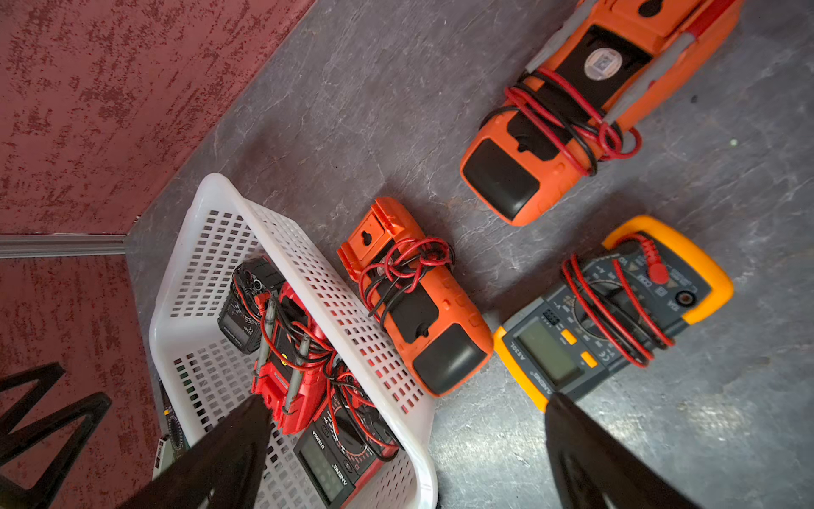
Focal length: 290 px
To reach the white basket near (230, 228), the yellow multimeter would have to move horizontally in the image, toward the left.
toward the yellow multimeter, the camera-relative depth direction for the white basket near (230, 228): closer
